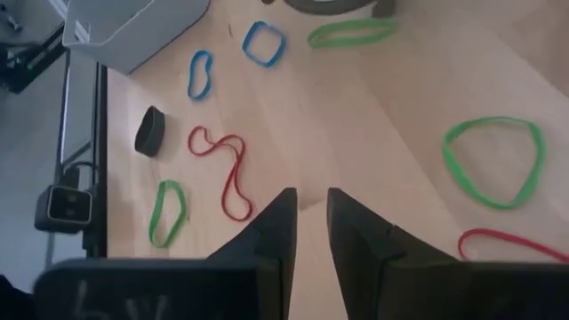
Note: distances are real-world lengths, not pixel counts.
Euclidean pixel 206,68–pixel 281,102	5.1 inches
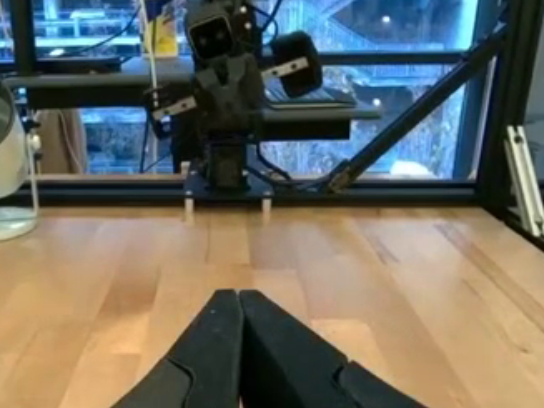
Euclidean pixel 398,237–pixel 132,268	12.6 inches
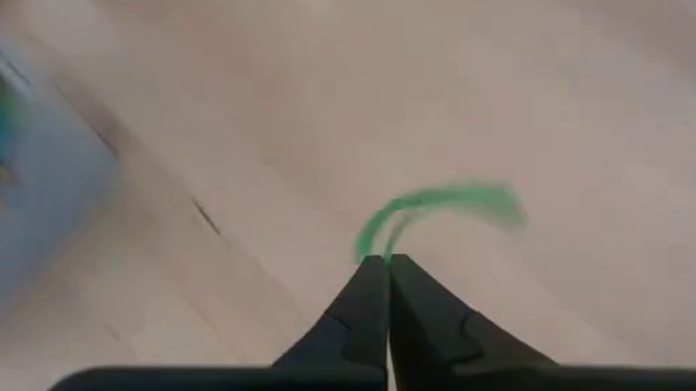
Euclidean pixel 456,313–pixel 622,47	9.6 inches
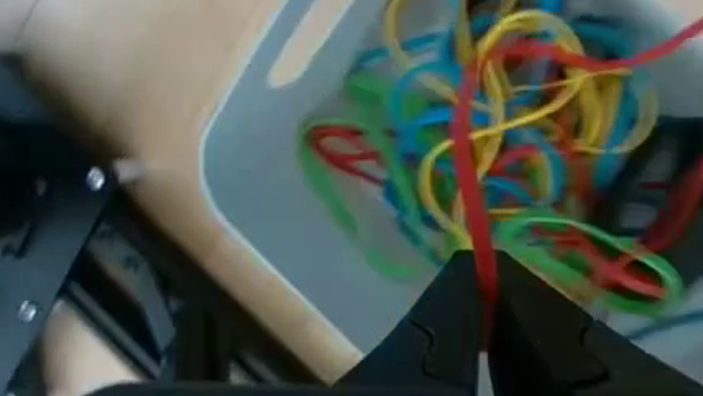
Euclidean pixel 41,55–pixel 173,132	3.8 inches
